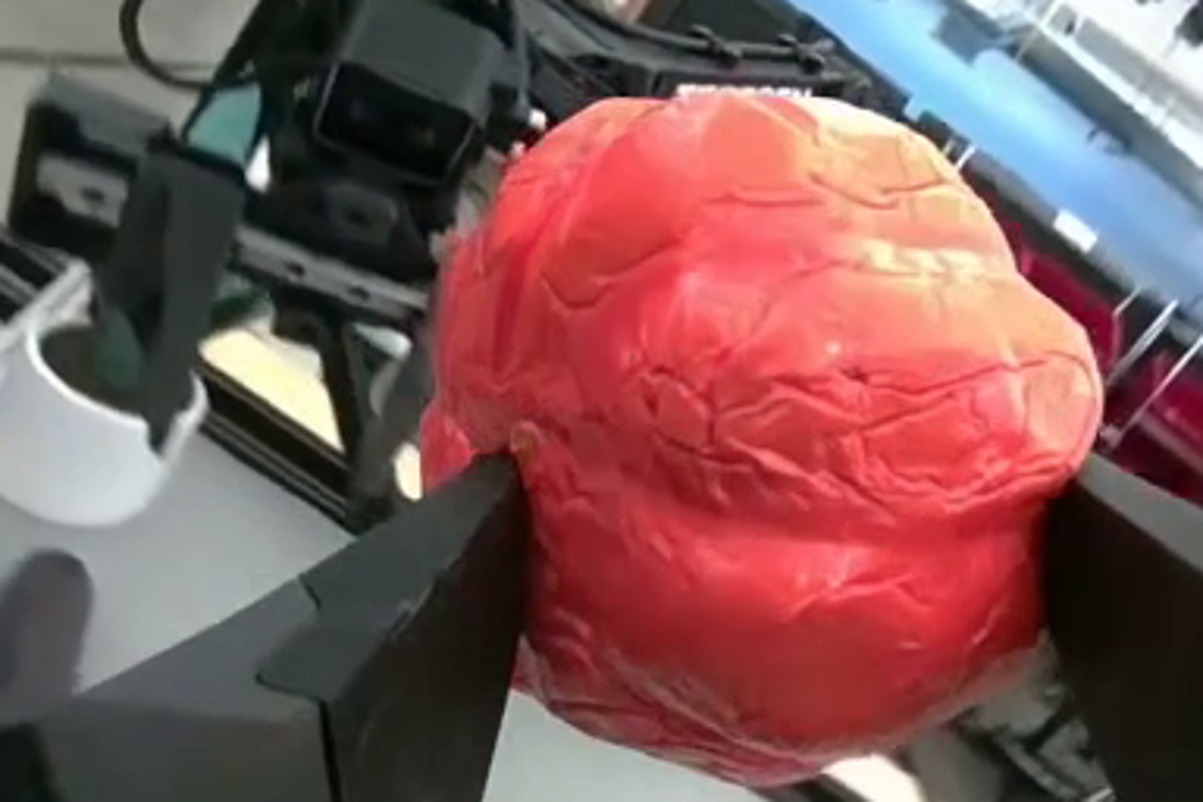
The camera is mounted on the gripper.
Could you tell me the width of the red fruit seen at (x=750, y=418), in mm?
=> 68
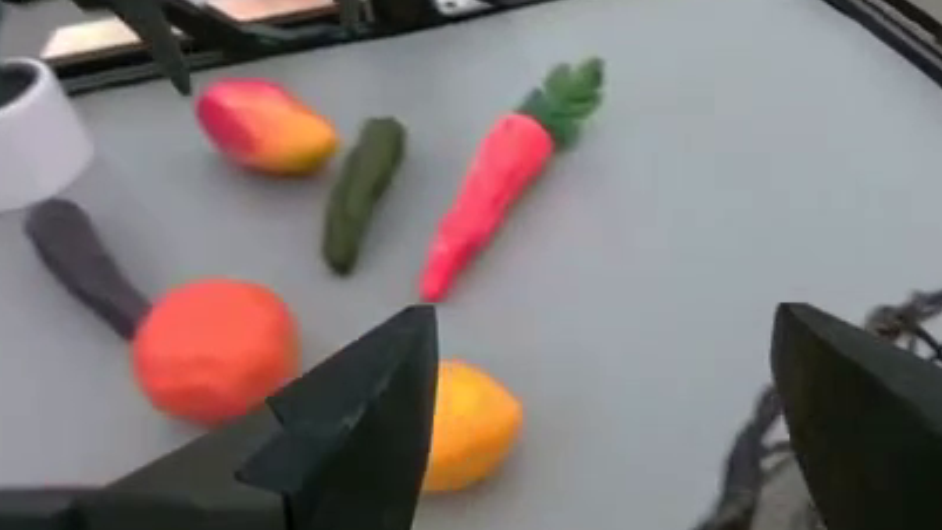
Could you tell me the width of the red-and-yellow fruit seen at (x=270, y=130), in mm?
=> 59
